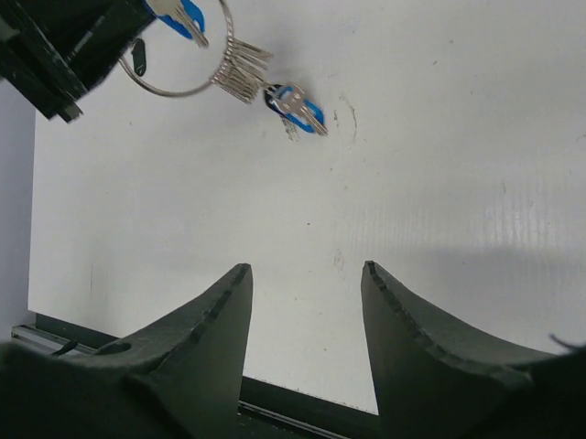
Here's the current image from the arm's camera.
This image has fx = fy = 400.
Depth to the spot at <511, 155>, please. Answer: 248 mm
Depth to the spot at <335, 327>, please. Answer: 320 mm
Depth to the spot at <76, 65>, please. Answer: 218 mm
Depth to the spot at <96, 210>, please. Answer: 555 mm
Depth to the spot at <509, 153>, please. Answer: 249 mm
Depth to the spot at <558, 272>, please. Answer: 230 mm
